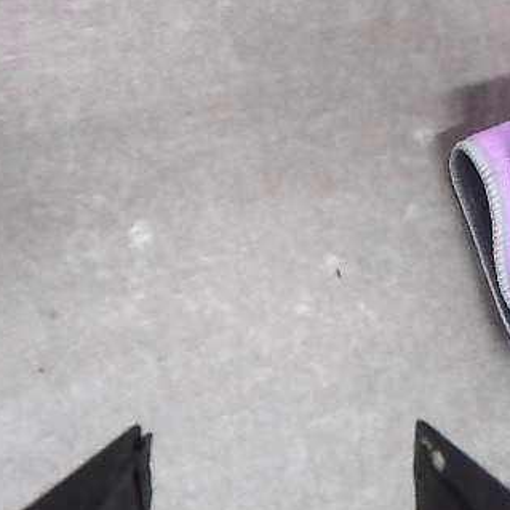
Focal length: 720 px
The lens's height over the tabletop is 28.0 cm.
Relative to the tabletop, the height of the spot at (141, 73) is 0.0 cm.
